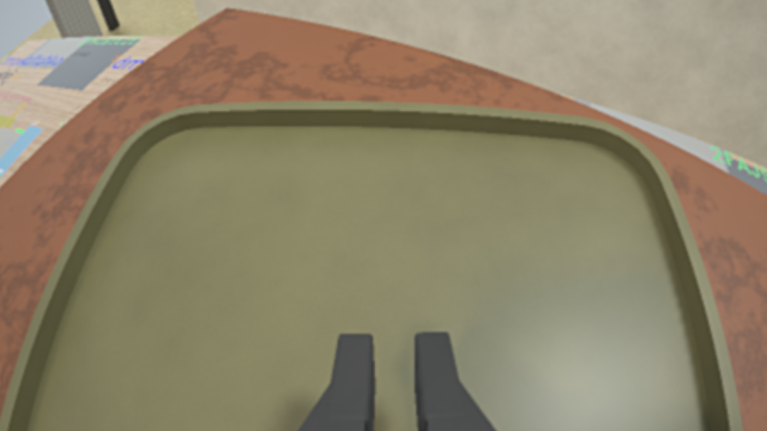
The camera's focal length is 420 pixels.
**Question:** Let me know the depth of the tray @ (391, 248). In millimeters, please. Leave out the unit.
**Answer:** 153

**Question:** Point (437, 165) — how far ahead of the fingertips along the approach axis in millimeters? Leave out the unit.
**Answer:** 98

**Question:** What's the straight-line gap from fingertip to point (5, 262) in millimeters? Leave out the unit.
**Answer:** 211

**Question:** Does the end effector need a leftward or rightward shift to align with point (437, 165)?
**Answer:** right

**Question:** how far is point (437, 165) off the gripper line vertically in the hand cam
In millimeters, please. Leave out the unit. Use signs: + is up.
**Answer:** 25

